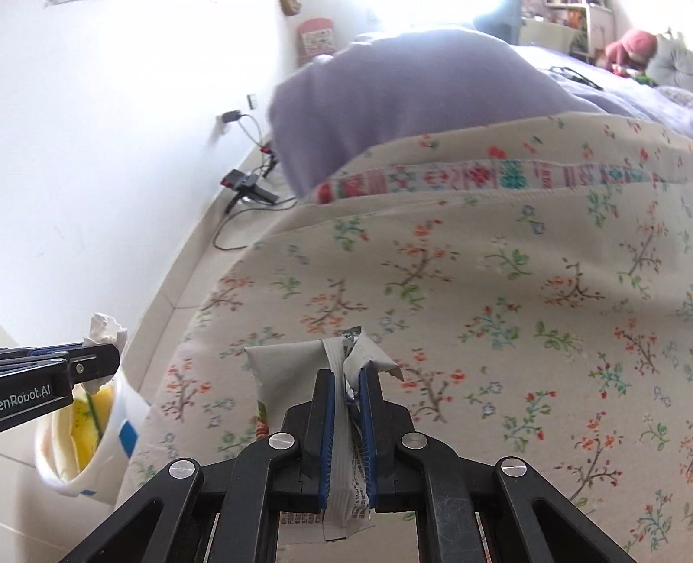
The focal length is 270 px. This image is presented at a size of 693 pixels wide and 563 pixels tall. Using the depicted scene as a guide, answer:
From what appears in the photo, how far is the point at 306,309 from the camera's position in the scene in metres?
0.244

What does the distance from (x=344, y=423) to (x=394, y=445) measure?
0.037m

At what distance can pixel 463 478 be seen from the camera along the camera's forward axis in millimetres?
53

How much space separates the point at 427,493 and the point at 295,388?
3.71 inches

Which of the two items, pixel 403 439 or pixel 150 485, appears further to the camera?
pixel 403 439

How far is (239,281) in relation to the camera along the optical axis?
0.271 metres

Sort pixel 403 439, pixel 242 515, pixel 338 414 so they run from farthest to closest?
pixel 338 414 > pixel 403 439 > pixel 242 515

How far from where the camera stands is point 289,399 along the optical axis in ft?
0.438

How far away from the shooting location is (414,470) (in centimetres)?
6.2

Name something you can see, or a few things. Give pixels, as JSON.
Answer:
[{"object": "grey foil wrapper", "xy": [303, 360]}, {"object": "lavender pillow", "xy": [390, 113]}]

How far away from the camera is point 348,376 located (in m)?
0.111

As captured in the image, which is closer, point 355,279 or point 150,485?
point 150,485

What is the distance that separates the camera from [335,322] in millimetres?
231

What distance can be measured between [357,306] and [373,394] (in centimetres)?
14.6

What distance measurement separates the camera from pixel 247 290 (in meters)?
0.263

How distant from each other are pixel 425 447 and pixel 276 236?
0.235 metres

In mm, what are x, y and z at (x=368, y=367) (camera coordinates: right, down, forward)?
(9, 31, 108)

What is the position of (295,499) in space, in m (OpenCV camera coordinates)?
(-0.012, 0.051, 0.054)
